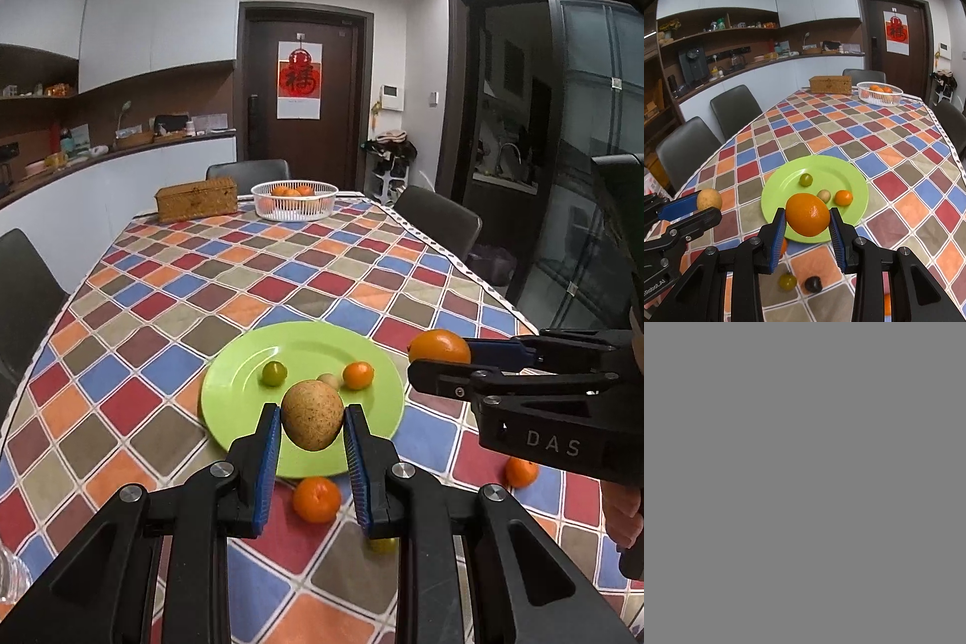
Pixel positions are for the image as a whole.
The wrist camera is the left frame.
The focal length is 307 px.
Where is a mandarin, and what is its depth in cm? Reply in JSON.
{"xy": [316, 500], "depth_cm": 21.9}
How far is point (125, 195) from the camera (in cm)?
155.8
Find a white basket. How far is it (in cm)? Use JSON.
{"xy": [294, 209], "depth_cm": 81.9}
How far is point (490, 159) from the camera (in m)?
2.129
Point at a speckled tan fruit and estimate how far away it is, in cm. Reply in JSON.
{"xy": [313, 415], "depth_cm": 11.1}
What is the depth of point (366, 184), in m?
2.197
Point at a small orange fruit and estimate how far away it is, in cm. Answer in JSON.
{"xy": [359, 375], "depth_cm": 33.5}
